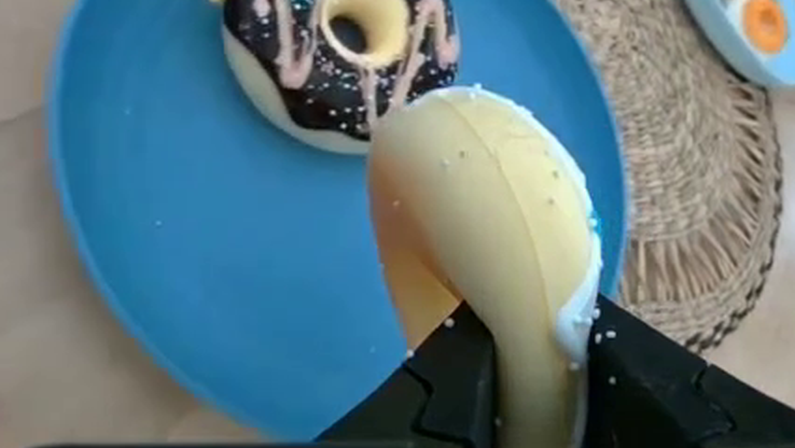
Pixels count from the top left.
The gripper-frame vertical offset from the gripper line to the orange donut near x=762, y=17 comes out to 3.4 cm up.
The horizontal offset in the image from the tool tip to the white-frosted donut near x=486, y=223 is 0.8 cm left.
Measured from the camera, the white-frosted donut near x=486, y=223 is 8.8 cm away.
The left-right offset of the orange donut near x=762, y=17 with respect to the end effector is 18.6 cm right.
